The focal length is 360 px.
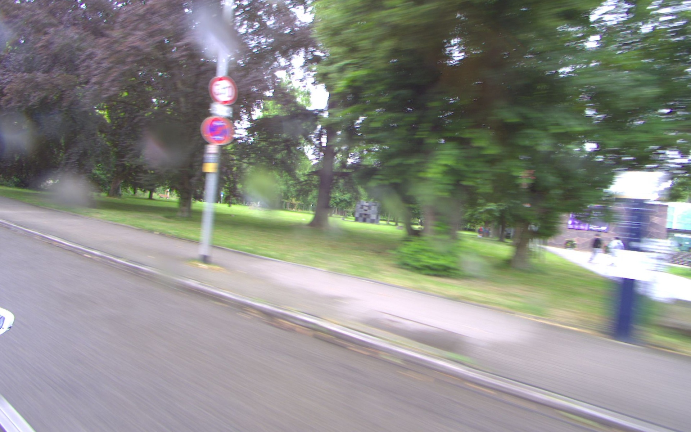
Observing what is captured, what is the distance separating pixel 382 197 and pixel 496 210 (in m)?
19.6

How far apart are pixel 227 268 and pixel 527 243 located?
9.67 metres

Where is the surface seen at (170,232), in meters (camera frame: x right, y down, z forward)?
(-6.12, 0.21, 12.32)

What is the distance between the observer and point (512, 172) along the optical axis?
8.85 metres

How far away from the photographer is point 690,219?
70.2 m

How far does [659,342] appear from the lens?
5.43 m

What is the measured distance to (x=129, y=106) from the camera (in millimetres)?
18503

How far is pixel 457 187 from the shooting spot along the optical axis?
9027 mm

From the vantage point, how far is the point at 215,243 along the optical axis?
35.9 ft

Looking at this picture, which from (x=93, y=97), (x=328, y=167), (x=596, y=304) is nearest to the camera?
(x=596, y=304)

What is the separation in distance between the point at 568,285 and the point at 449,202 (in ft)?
13.3

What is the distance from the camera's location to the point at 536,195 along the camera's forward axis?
12061 mm

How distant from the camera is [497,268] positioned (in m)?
12.0

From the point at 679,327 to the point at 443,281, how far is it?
4.15 meters

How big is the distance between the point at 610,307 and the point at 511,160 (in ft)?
12.2

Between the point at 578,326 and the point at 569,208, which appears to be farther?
the point at 569,208

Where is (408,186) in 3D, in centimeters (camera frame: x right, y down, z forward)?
(218, -133, 1258)

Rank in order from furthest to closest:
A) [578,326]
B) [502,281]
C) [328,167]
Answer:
[328,167] > [502,281] > [578,326]

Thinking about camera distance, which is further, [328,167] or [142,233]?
[328,167]

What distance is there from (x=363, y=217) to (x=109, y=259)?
119ft

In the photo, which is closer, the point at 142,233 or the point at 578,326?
the point at 578,326

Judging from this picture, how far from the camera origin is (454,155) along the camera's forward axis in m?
8.10

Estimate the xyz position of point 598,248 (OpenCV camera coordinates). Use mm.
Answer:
(15527, 1344, 21908)
